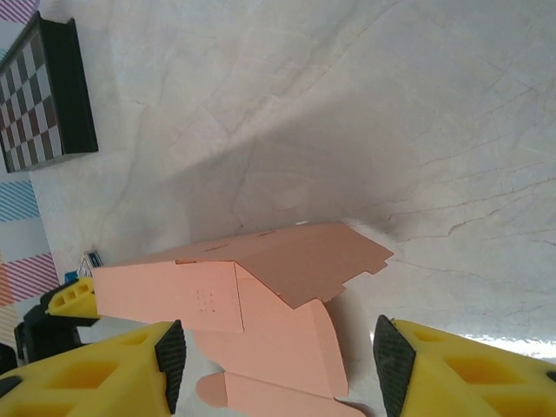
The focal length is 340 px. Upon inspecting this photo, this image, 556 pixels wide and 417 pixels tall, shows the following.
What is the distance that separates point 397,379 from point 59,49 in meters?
0.540

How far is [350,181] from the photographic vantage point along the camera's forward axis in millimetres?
226

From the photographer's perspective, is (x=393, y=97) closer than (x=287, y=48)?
Yes

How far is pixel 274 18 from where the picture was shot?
0.243 metres

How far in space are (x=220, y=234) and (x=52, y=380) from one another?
0.871ft

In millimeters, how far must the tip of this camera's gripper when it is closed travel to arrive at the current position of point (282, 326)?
211

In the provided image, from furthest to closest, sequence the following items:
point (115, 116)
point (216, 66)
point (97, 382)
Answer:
point (115, 116), point (216, 66), point (97, 382)

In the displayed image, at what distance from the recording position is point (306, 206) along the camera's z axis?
0.254 meters

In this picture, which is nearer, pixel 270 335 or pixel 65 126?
pixel 270 335

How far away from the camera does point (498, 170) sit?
171 mm

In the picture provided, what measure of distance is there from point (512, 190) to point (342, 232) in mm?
94

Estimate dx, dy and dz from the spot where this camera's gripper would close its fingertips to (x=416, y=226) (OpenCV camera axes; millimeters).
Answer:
(83, -25, 110)

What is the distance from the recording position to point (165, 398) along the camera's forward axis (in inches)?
3.15

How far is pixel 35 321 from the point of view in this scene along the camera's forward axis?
12.67 inches

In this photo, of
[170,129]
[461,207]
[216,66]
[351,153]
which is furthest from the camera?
[170,129]

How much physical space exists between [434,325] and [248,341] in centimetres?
18.2

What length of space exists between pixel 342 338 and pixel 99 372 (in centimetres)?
21.3

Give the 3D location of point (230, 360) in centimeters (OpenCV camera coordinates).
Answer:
(-4.5, 15.7, 35.4)

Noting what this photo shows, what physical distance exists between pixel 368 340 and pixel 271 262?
0.123 meters

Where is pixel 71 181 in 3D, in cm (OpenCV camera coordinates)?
(-34.0, -4.8, 56.9)

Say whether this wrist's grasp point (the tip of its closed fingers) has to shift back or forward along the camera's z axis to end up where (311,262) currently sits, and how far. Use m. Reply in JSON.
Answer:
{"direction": "forward", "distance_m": 0.076}

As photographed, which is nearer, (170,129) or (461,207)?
(461,207)

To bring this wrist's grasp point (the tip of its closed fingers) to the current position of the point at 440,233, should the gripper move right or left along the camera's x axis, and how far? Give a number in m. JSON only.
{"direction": "right", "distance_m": 0.093}

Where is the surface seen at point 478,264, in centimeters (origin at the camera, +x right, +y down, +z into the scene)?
(11.1, 3.0, 18.4)

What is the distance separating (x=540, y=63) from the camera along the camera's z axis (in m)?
0.153

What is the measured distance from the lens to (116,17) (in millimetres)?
384

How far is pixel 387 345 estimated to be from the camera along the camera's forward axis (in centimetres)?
8.3
